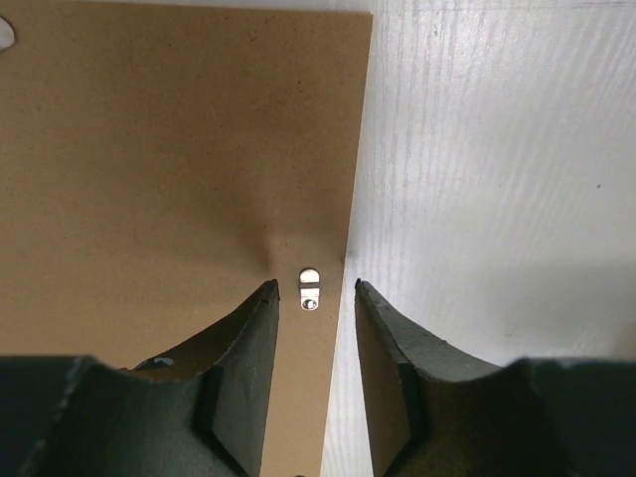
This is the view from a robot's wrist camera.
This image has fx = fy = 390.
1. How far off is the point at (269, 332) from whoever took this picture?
Looks like 12.6 centimeters.
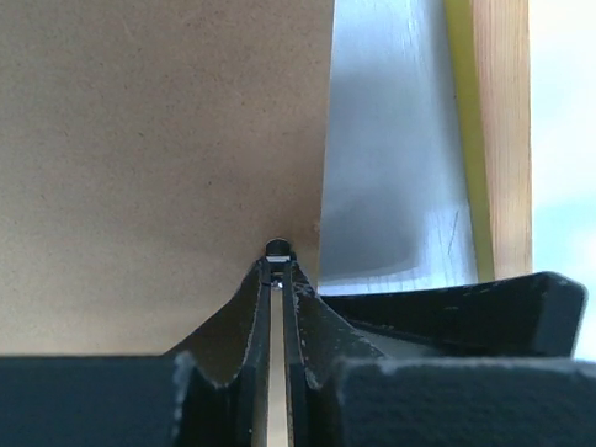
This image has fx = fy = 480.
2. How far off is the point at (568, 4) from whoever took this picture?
Looks like 14.2 centimeters.
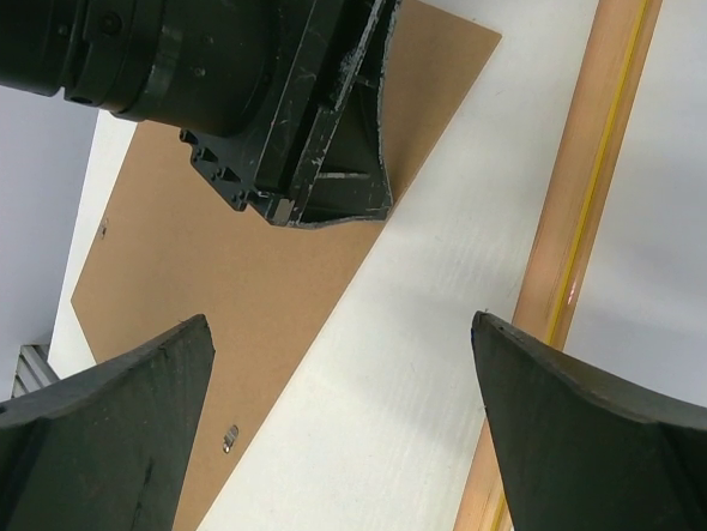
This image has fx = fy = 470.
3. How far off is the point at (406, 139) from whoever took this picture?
Looks like 26.4 centimeters.
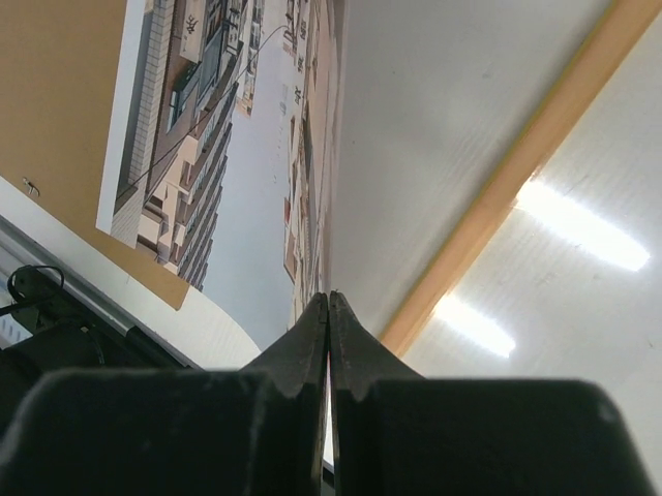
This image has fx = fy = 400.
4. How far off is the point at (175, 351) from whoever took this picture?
Looks like 36.7 centimeters.
